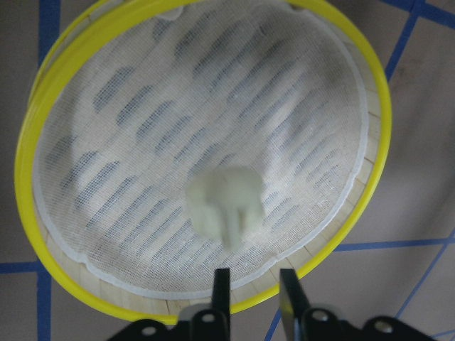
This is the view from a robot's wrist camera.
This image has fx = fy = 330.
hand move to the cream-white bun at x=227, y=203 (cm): 1.4 to the left; 3.0 up; 6.3 forward
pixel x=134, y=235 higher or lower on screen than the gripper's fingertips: higher
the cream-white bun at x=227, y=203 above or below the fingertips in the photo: above
